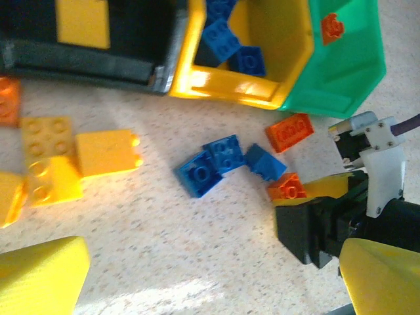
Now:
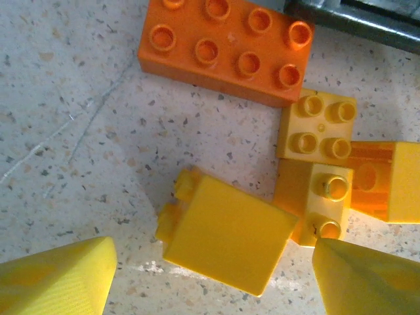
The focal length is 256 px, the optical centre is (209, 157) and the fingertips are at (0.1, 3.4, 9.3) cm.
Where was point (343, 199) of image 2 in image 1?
[46, 173]
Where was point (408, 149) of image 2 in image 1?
[85, 137]
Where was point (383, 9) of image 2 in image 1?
[38, 66]
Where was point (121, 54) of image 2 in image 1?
out of view
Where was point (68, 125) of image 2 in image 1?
out of view
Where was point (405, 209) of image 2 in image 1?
[95, 167]
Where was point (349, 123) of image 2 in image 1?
[67, 130]
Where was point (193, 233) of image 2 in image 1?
out of view
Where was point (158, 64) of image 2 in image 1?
out of view
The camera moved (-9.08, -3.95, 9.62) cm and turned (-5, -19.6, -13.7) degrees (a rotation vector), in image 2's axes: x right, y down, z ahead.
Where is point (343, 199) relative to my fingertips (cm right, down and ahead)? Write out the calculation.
Same point in image 1: (46, 173)
Lens distortion: small
With the camera's turn undone = (46, 173) rotated by (5, 19.6, 13.7) degrees = (153, 126)
Parallax in x = 153 − 343 = -190 px
Pixels from centre = 153 − 209 = -56 px
Depth = (focal length × move right − pixels from centre × move ahead) ÷ parallax = (256 × (-9.08) − (-56) × 9.62) ÷ (-190) = (-2324.48 − (-538.72)) ÷ (-190) = -1785.76 ÷ (-190) = 9.4 cm
Right of the camera = (x − centre x) × depth ÷ focal length = (343 − 209) × 9.4 ÷ 256 = 4.9 cm
Down from the camera = (y − centre y) × depth ÷ focal length = (199 − 157) × 9.4 ÷ 256 = 1.5 cm
Offset = (right, down, depth) − fingertips = (4.9, 1.5, 9.4) − (0.1, 3.4, 9.3) = (4.8, -1.9, 0.1) cm
Is that point where the fingertips would close? maybe
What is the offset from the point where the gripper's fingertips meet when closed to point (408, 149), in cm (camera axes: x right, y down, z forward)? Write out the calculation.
Same point in image 1: (85, 137)
Lens distortion: small
With the camera's turn undone = (85, 137) rotated by (5, 19.6, 13.7) degrees = (189, 100)
Parallax in x = 189 − 408 = -219 px
Pixels from centre = 189 − 209 = -20 px
Depth = (focal length × move right − pixels from centre × move ahead) ÷ parallax = (256 × (-9.08) − (-20) × 9.62) ÷ (-219) = (-2324.48 − (-192.4)) ÷ (-219) = -2132.08 ÷ (-219) = 9.7 cm
Right of the camera = (x − centre x) × depth ÷ focal length = (408 − 209) × 9.7 ÷ 256 = 7.5 cm
Down from the camera = (y − centre y) × depth ÷ focal length = (149 − 157) × 9.7 ÷ 256 = -0.3 cm
Offset = (right, down, depth) − fingertips = (7.5, -0.3, 9.7) − (0.1, 3.4, 9.3) = (7.4, -3.7, 0.4) cm
Is that point where the fingertips would close? no
